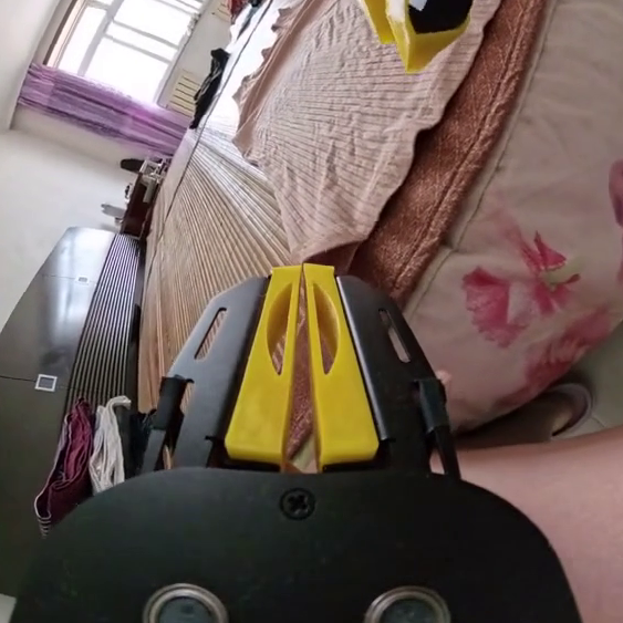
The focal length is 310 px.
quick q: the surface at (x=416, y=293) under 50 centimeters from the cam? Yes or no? yes
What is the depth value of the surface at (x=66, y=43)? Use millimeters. 2512 millimeters
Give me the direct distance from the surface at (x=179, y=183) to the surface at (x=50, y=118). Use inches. 169.6 inches
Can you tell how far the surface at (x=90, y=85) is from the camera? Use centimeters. 289.4 centimeters
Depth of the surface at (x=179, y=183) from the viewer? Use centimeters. 114.9 centimeters
